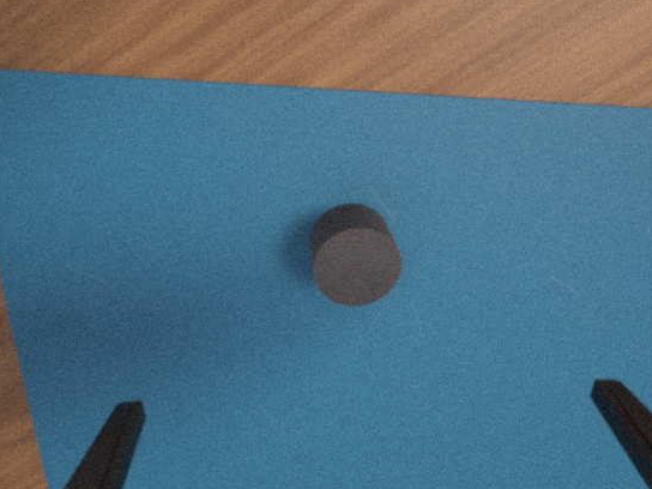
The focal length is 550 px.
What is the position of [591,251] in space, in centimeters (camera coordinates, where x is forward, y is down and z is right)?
(18.5, 0.2, 9.0)

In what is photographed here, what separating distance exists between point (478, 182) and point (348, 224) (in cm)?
4.6

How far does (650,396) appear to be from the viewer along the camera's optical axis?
0.219m

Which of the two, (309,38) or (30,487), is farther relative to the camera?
(30,487)

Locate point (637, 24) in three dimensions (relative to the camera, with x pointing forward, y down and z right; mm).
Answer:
(154, -62, 87)

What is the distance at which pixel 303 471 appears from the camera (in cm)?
22.1

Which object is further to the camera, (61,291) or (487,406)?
(487,406)

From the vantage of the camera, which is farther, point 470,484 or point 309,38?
point 470,484

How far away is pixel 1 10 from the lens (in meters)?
0.138

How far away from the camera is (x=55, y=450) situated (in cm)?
20.4

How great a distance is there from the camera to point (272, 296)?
0.182m

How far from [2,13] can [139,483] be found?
172mm

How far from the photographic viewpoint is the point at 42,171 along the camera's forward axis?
6.14 inches

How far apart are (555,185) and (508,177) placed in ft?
0.052

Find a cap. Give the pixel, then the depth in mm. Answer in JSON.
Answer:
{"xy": [354, 255], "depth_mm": 157}

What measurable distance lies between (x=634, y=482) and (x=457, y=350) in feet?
0.395

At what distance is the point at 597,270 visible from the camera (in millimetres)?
189

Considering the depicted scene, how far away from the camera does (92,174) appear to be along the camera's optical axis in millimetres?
158
